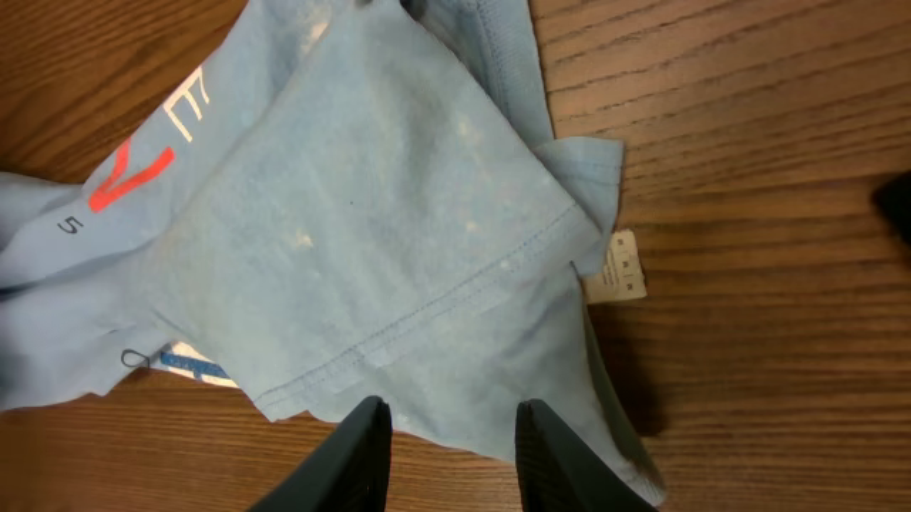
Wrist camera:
the small label at pixel <618, 285> offset from fingertips along pointing direction: 8.8 cm
left or right from the gripper to the small label at pixel <618, 285>: right
